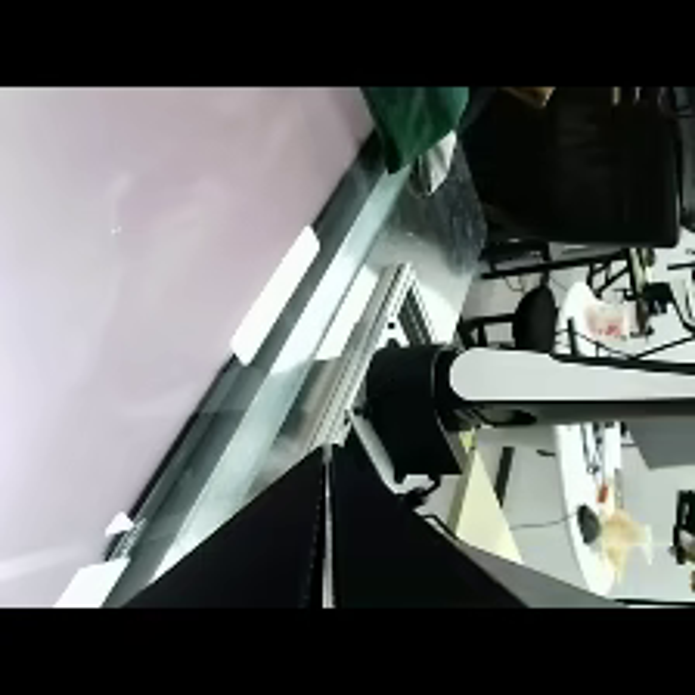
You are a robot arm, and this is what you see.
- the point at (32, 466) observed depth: 0.446 m
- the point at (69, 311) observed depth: 0.477 m
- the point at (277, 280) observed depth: 0.686 m
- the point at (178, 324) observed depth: 0.565 m
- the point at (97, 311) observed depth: 0.497 m
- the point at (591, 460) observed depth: 1.834 m
